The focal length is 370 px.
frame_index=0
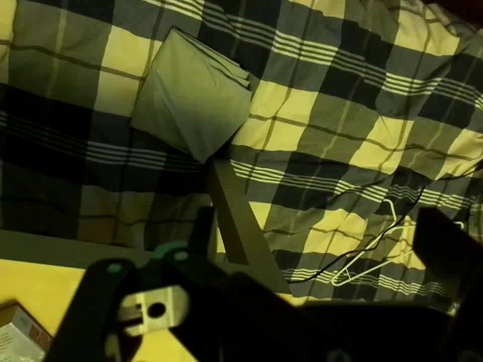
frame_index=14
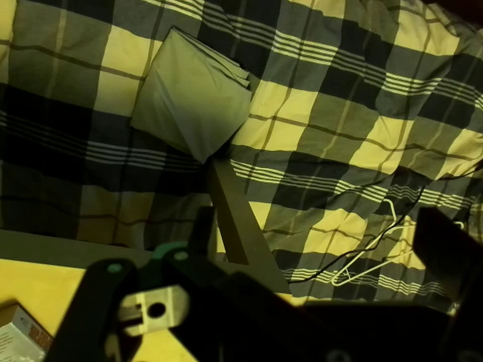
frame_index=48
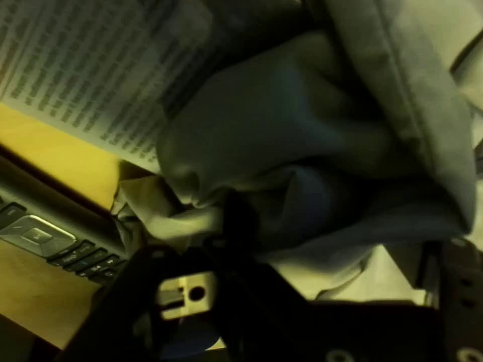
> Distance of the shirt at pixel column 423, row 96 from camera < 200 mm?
Yes
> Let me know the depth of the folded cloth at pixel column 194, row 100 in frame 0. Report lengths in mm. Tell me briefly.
It's roughly 714 mm from the lens.
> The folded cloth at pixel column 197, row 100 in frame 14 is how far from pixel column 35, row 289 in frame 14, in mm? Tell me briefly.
I get 437 mm.
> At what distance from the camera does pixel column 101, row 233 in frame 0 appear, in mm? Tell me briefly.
Somewhere near 821 mm.
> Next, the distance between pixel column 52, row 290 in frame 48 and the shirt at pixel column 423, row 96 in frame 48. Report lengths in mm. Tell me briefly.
That's roughly 326 mm.
